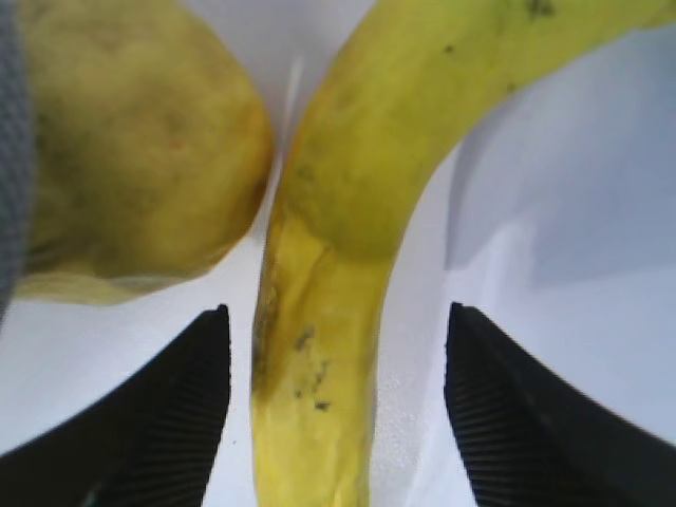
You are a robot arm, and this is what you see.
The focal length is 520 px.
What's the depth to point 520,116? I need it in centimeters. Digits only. 13.1
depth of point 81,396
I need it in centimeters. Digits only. 17.6
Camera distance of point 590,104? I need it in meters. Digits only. 0.128
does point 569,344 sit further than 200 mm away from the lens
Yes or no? no
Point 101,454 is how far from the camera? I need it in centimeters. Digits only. 6.6
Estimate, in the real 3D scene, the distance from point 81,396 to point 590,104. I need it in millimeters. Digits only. 178
